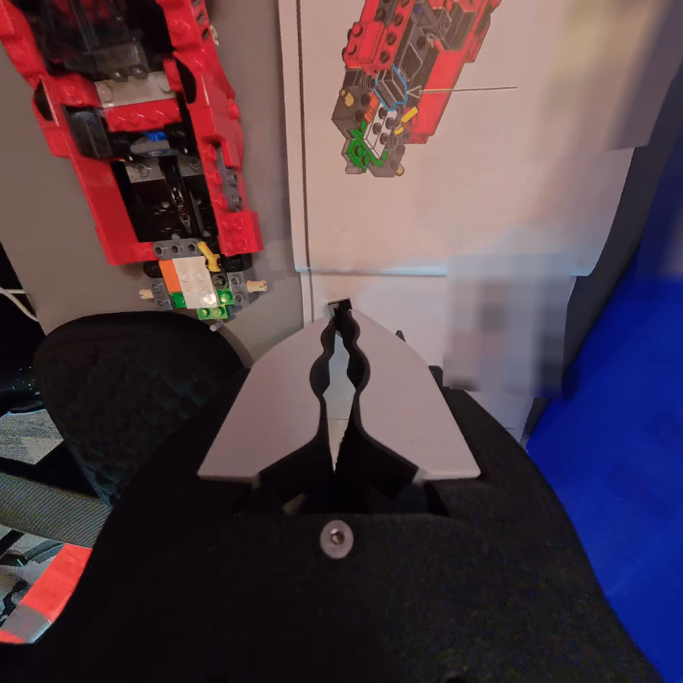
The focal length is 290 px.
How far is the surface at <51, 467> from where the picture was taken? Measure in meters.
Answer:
~0.316 meters
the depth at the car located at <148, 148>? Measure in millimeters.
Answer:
~111 millimeters
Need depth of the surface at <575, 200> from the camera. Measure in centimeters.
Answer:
~11.7 centimeters
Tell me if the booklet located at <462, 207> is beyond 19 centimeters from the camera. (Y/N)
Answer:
N
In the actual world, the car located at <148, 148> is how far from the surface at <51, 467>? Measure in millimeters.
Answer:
~385 millimeters
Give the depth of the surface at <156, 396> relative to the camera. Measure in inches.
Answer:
~6.3 inches
